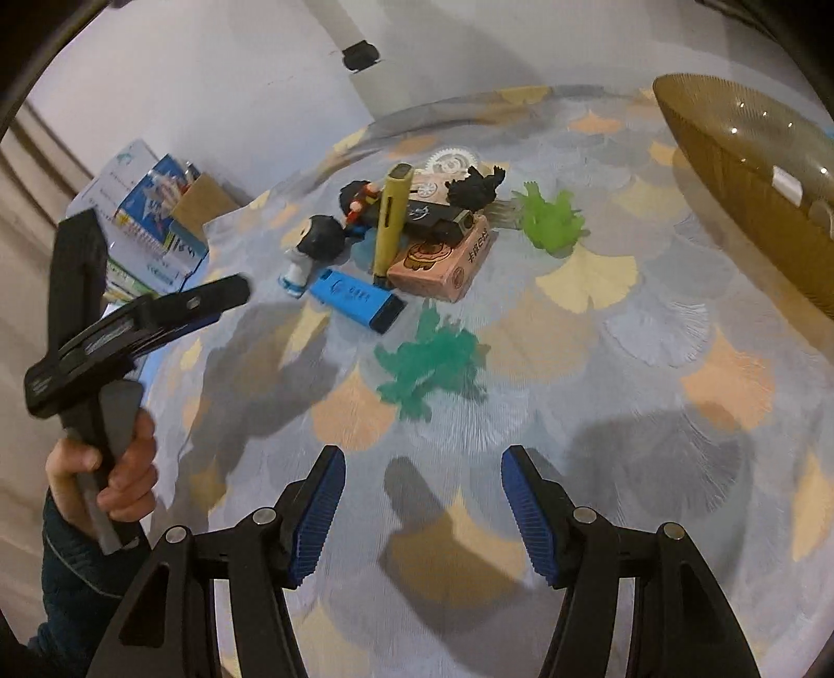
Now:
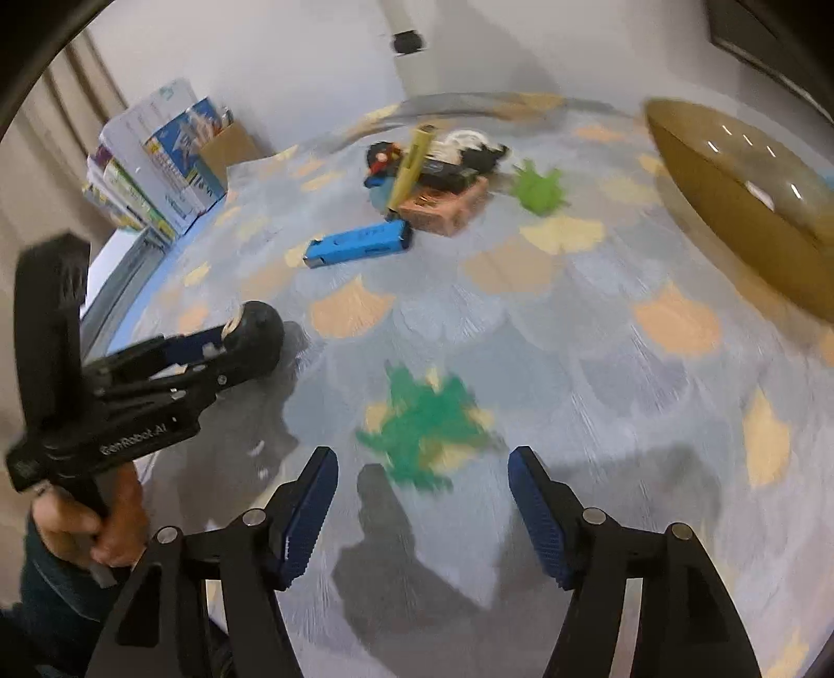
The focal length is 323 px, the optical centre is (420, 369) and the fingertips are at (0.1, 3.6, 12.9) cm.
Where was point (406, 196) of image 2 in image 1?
[393, 258]
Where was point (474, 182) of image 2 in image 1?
[470, 225]
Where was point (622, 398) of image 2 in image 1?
[670, 501]
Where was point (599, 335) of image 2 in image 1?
[644, 426]
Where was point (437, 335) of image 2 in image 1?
[456, 446]
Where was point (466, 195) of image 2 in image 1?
[463, 245]
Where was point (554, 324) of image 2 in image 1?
[592, 419]
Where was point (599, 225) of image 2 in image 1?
[628, 261]
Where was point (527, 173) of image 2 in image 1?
[530, 199]
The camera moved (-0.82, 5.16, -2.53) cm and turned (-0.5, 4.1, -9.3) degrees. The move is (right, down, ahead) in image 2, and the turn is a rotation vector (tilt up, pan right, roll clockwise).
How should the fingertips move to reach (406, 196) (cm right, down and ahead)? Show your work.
Same point in image 1: (393, 258)
Lens distortion: too large to triangulate
Depth by eye ≈ 20.3 cm
Right of the camera ≈ -1.0 cm
Down from the camera ≈ -12.1 cm
From the fingertips = (right, down, depth) − fingertips = (-1.0, -12.1, 20.3) − (0.1, 3.6, 12.9) = (-1.1, -15.7, 7.4) cm
Between the fingers? no
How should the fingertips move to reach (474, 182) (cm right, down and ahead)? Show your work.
Same point in image 1: (470, 225)
Lens distortion: too large to triangulate
Depth by eye ≈ 19.7 cm
Right of the camera ≈ 3.8 cm
Down from the camera ≈ -13.1 cm
From the fingertips = (right, down, depth) − fingertips = (3.8, -13.1, 19.7) − (0.1, 3.6, 12.9) = (3.7, -16.7, 6.8) cm
Between the fingers? no
